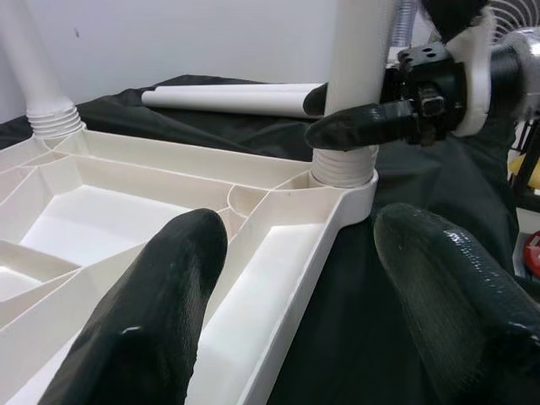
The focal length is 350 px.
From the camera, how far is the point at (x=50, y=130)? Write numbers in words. Fifteen inches.
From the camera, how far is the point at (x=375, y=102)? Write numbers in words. Nine inches.
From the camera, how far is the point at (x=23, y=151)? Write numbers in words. Fourteen inches.
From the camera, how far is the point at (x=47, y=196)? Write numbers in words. Thirteen inches.
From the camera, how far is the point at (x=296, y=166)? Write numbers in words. Eleven inches.
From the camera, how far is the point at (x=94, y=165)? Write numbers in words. Thirteen inches.
